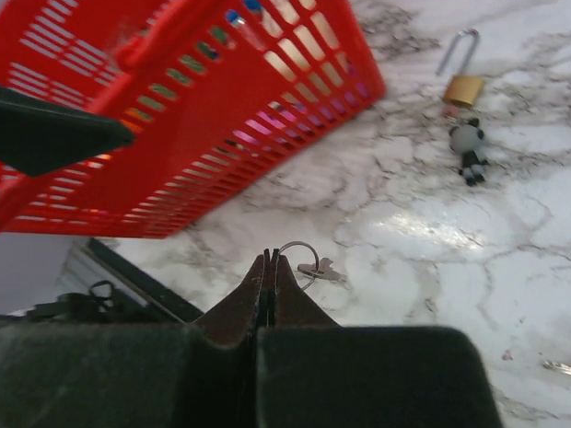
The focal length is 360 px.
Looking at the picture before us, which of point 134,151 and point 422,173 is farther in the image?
point 422,173

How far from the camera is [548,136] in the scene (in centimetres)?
30.1

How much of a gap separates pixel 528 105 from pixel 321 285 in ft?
0.844

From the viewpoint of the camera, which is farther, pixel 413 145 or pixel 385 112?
pixel 385 112

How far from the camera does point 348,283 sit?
37.3cm

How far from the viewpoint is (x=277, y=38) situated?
0.271m

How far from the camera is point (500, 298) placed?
294mm

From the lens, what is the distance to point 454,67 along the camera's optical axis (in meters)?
0.360

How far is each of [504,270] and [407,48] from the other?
0.833ft

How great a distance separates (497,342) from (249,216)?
0.303 meters

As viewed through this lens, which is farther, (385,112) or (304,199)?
(304,199)

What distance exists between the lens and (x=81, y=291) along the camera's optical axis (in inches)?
26.19

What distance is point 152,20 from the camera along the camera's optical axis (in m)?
0.507

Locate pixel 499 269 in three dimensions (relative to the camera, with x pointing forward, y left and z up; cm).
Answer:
(29.9, -18.0, -4.6)

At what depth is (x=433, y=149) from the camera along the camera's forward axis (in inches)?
13.95

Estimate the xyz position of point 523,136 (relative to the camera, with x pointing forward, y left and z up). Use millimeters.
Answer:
(312, -208, 68)

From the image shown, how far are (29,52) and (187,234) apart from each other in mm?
336

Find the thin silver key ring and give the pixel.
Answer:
(302,255)
